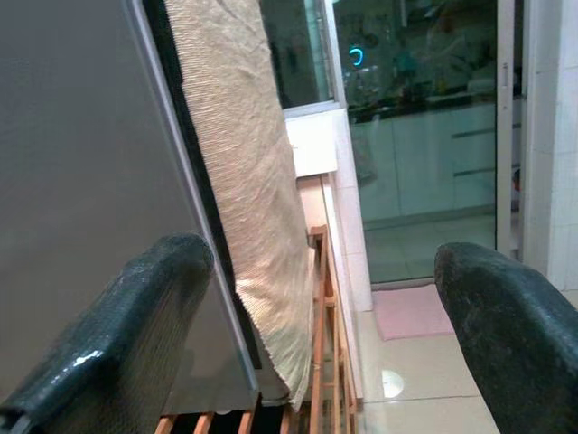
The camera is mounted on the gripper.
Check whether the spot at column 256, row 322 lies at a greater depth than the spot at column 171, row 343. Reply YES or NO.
YES
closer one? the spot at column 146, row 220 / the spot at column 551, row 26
the spot at column 146, row 220
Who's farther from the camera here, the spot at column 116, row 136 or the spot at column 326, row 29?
the spot at column 326, row 29
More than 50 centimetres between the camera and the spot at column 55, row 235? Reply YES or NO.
NO
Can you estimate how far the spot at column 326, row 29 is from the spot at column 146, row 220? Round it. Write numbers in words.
one hundred twenty centimetres
